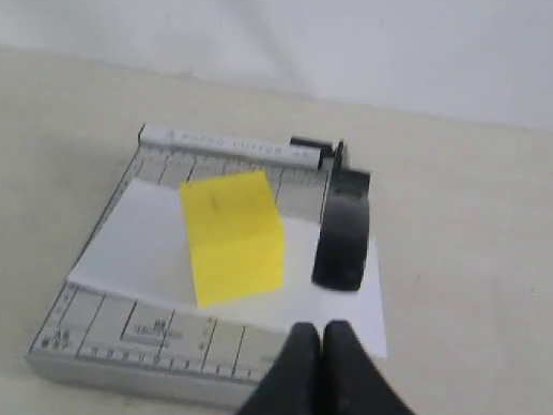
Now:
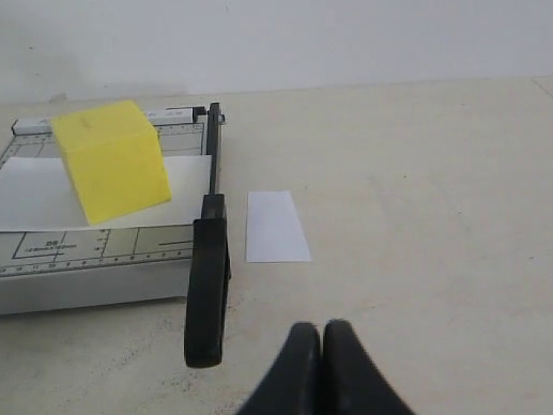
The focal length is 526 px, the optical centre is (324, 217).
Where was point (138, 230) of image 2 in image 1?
[244, 329]
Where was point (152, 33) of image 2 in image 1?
[294, 34]
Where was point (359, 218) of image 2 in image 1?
[472, 343]
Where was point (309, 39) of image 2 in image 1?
[464, 72]
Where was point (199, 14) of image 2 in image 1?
[350, 25]
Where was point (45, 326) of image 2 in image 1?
[139, 406]
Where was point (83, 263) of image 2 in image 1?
[186, 366]
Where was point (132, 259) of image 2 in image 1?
[233, 374]
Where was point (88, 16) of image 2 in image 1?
[231, 4]
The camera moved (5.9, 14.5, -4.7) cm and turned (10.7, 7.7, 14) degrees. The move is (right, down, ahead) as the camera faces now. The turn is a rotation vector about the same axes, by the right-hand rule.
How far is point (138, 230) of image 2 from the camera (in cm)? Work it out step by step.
Same point in image 1: (244, 329)
Lens distortion: small
Without the rotation = (244, 329) rotated by (-10.7, -7.7, -14) degrees = (208, 468)
Disparity in y = 468 − 230 = 238 px
Pixels from centre = 468 − 217 = 251 px
Depth = (focal length × move down − pixels from centre × move ahead) ÷ disparity = (526 × 14.5 − 251 × (-4.7)) ÷ 238 = (7627 − (-1179.7)) ÷ 238 = 8806.7 ÷ 238 = 37.0 cm
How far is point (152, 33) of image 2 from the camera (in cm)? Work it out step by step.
Same point in image 1: (294, 34)
Lens distortion: small
Without the rotation = (294, 34) rotated by (-10.7, -7.7, -14) degrees = (195, 156)
Disparity in y = 156 − 33 = 123 px
Pixels from centre = 156 − 217 = -61 px
Depth = (focal length × move down − pixels from centre × move ahead) ÷ disparity = (526 × 14.5 − (-61) × (-4.7)) ÷ 123 = (7627 − 286.7) ÷ 123 = 7340.3 ÷ 123 = 59.7 cm
